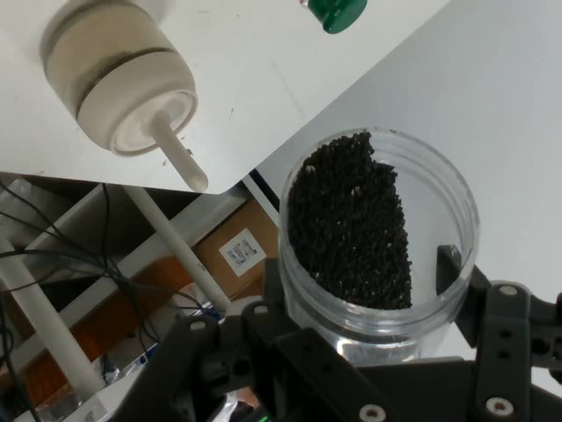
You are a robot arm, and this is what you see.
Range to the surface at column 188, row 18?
Approximately 0.43 m
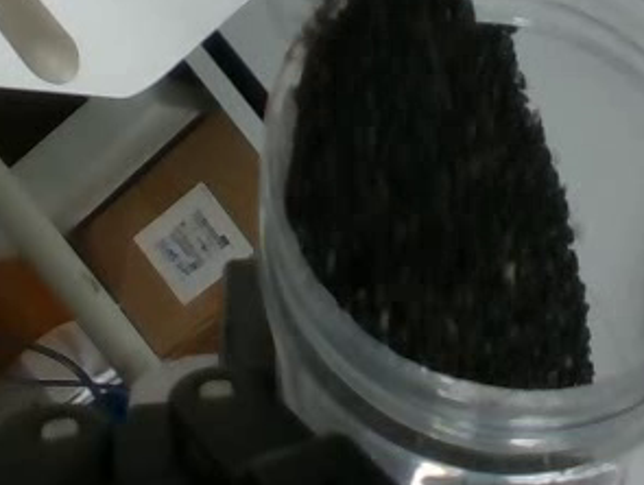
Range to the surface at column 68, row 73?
Approximately 0.33 m
